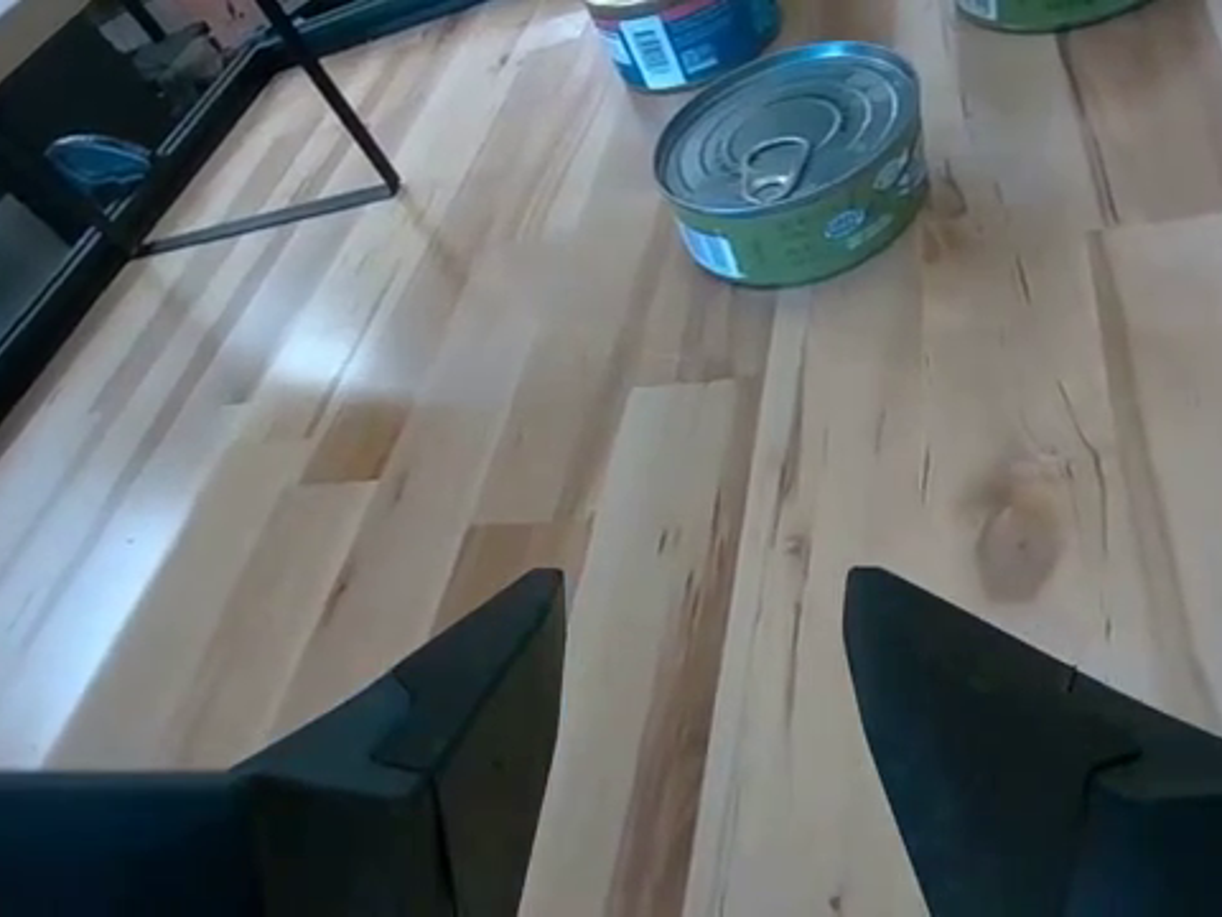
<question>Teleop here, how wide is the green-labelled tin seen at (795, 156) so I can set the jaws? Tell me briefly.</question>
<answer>The breadth of the green-labelled tin seen at (795, 156) is about 7.7 centimetres.</answer>
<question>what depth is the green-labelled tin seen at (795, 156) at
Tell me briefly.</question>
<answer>The distance between the lens and the green-labelled tin seen at (795, 156) is 25.0 centimetres.</answer>
